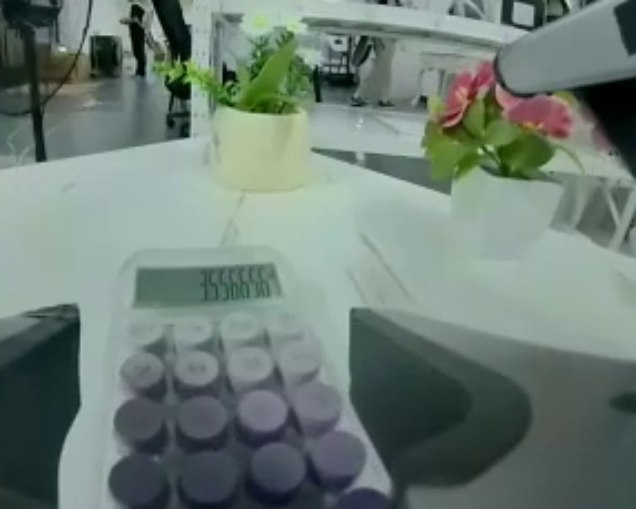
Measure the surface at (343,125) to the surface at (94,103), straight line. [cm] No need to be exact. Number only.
313
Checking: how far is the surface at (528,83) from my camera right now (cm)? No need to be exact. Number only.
14
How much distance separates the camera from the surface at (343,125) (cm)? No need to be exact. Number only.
111
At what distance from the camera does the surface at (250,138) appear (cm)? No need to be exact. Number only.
31
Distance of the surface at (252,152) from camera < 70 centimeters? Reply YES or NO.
YES
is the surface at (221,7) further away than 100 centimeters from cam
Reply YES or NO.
NO
